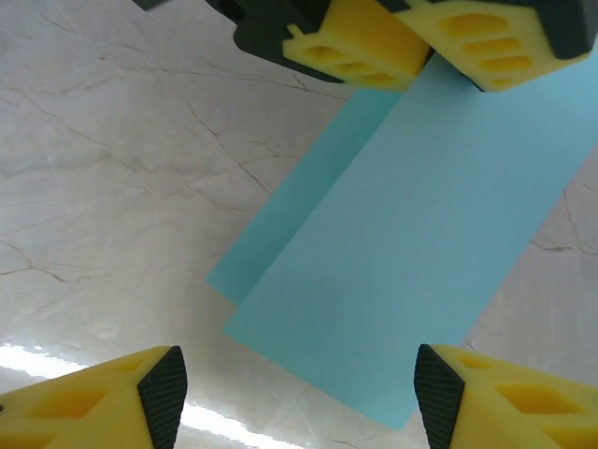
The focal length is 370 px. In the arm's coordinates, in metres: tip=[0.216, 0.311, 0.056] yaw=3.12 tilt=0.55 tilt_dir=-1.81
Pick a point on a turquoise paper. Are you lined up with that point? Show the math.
Turquoise paper: at (260, 243)
Where the gripper would land: (283, 328)
Offset right in the picture ≈ -0.009 m
Offset up in the picture ≈ 0.032 m
Picture right, in the arm's axes = (cos(yaw), sin(yaw)) = (cos(3.12), sin(3.12)) = (-1.000, 0.022)
Picture up, in the arm's axes = (-sin(yaw), cos(yaw)) = (-0.022, -1.000)
Move = offset right · picture right + offset up · picture up = -0.009 · (-1.000, 0.022) + 0.032 · (-0.022, -1.000) = (0.008, -0.032) m
Target = tip + move = (0.216, 0.311) + (0.008, -0.032) = (0.224, 0.279) m
Distance to move = √(0.008² + (-0.032)²) = 0.033 m
Lined up (within 0.02 m)? 0.033 ≥ 0.02, so no
